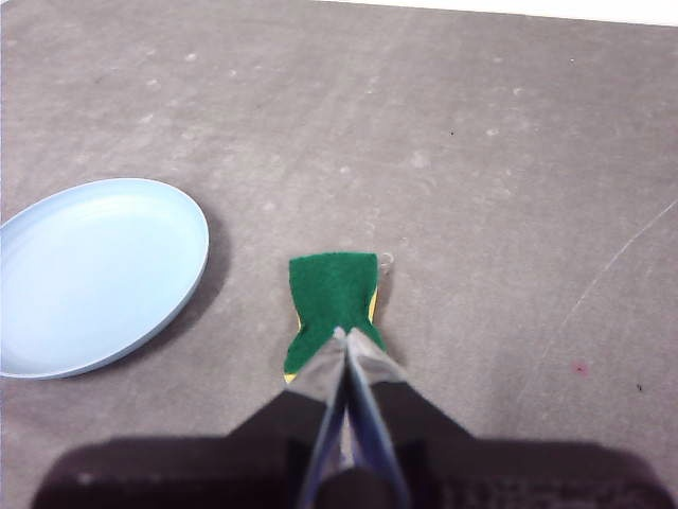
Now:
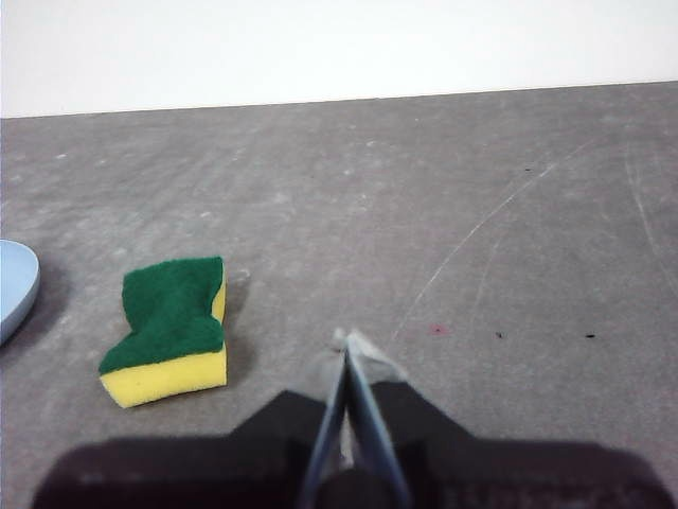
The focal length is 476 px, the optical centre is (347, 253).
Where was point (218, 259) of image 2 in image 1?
[373, 256]
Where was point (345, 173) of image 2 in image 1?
[489, 134]
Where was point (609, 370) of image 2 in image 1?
out of view
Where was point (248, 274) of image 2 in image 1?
[392, 259]
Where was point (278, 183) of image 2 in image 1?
[416, 138]
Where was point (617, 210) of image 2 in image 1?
out of view
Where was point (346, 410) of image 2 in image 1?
on the gripper
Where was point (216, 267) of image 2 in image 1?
[372, 266]
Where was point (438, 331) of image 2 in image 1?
[579, 370]
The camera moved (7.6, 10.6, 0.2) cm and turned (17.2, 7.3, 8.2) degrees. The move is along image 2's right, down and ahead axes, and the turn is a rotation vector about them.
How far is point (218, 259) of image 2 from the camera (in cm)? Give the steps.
Same point in image 1: (373, 256)
Lens distortion: small
Corrected for the turn = (373, 256) rotated by (-17.2, -7.3, -8.2) degrees = (323, 404)
Disparity in y = 404 - 259 = 145 px
Pixels from centre = 404 - 253 = 151 px
Depth = (focal length · move down - pixels from centre · move ahead) / disparity = (476 · 10.6 - 151 · 0.2) / 145 = (5045.6 - 30.2) / 145 = 5015.4 / 145 = 34.6 cm
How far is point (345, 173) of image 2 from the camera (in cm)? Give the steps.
Same point in image 1: (489, 134)
Lens distortion: small
Corrected for the turn = (489, 134) rotated by (-17.2, -7.3, -8.2) degrees = (414, 267)
Disparity in y = 267 - 173 = 94 px
Pixels from centre = 267 - 253 = 14 px
Depth = (focal length · move down - pixels from centre · move ahead) / disparity = (476 · 10.6 - 14 · 0.2) / 94 = (5045.6 - 2.8) / 94 = 5042.8 / 94 = 53.6 cm
